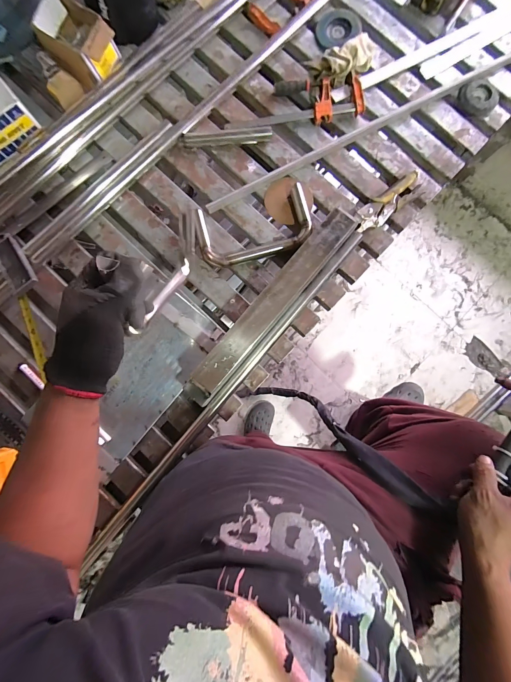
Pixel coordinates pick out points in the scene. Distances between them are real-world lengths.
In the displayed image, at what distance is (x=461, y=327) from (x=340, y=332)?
62.0 cm

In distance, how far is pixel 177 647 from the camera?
0.197 m

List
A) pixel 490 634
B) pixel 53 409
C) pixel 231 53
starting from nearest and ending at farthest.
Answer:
1. pixel 53 409
2. pixel 490 634
3. pixel 231 53

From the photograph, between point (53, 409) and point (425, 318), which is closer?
point (53, 409)

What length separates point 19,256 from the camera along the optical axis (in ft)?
1.769

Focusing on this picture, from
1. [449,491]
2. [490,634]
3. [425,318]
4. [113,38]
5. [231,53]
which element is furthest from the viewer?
[425,318]

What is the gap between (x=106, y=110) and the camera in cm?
59.7

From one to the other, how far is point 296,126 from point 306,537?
0.732 metres

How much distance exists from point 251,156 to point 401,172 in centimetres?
31.7

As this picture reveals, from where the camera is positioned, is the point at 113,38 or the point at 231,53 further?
the point at 231,53

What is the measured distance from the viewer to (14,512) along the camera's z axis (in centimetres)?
29.6

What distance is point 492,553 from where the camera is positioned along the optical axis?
365 mm

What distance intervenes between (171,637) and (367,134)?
0.820 meters

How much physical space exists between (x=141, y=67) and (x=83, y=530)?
82.4cm

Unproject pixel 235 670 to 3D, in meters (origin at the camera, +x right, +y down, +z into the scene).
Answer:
(-0.013, 0.223, 0.198)

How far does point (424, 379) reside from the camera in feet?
4.759

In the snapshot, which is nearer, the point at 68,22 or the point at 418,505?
the point at 418,505

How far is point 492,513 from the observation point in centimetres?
37.8

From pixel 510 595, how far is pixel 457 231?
1.649m

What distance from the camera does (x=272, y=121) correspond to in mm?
623

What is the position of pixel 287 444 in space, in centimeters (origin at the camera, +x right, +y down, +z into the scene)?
(15.6, 50.2, 142.3)

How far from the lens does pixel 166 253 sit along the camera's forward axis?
0.590 metres

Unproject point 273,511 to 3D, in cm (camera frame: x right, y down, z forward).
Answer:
(2.0, 19.3, 33.2)
